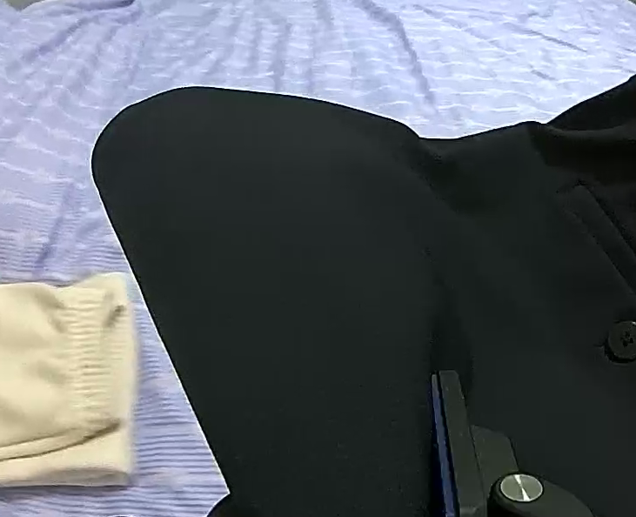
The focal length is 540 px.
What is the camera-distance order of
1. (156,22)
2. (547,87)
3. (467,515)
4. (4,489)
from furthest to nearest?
(156,22) > (547,87) > (4,489) > (467,515)

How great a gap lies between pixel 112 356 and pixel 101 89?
1.603 ft

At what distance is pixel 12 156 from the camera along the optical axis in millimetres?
587

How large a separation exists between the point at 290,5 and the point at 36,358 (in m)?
0.850

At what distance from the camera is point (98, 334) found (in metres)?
0.425

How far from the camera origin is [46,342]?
0.408 meters

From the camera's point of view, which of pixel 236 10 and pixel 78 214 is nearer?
pixel 78 214

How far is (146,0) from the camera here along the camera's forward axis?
1.080m

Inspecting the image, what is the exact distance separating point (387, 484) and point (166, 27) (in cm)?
102.8

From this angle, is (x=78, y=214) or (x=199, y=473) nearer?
(x=199, y=473)

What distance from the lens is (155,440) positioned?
1.246ft

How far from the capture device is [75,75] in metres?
0.740

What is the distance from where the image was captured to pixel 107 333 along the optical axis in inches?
16.83

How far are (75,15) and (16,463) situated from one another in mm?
838

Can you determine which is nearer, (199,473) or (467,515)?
(467,515)

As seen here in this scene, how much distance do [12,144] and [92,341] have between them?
340mm

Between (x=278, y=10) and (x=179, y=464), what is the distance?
878 millimetres

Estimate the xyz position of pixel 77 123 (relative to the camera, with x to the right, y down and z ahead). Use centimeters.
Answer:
(-33.0, -17.9, 67.0)

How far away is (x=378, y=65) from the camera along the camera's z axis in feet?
2.581

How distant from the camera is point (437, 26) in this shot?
91.1cm

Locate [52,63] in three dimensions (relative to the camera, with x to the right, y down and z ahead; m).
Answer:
(-0.424, -0.296, 0.738)

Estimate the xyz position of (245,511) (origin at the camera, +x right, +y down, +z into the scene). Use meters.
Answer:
(-0.013, 0.040, 0.080)

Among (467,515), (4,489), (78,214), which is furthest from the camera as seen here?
(78,214)
